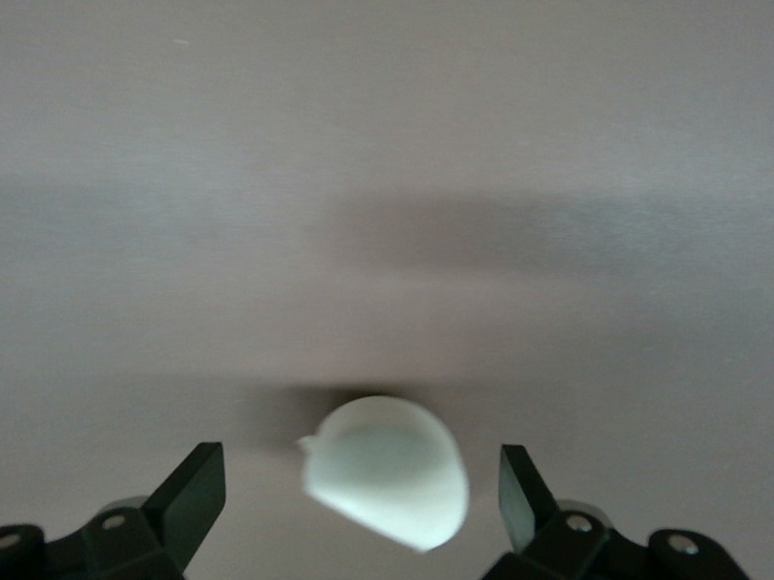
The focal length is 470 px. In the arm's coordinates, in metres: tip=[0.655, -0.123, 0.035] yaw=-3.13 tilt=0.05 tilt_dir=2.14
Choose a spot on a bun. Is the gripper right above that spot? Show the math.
Bun: at (388, 471)
Going straight down, the gripper lands at: (362, 462)
Gap right in the picture ≈ 0.010 m
Gap up in the picture ≈ -0.004 m
Picture right, in the arm's axes = (cos(yaw), sin(yaw)) = (cos(-3.13), sin(-3.13)) = (-1.000, -0.012)
Picture up, in the arm's axes = (-sin(yaw), cos(yaw)) = (0.012, -1.000)
Move = gap right * picture right + gap up * picture up = 0.010 * (-1.000, -0.012) + (-0.004) * (0.012, -1.000) = (-0.010, 0.004) m
Goal = tip + move = (0.655, -0.123) + (-0.010, 0.004) = (0.645, -0.119) m
Length of the move = sqrt((-0.010)^2 + 0.004^2) = 0.011 m
Lined up (within 0.02 m)? 0.011 < 0.02, so yes
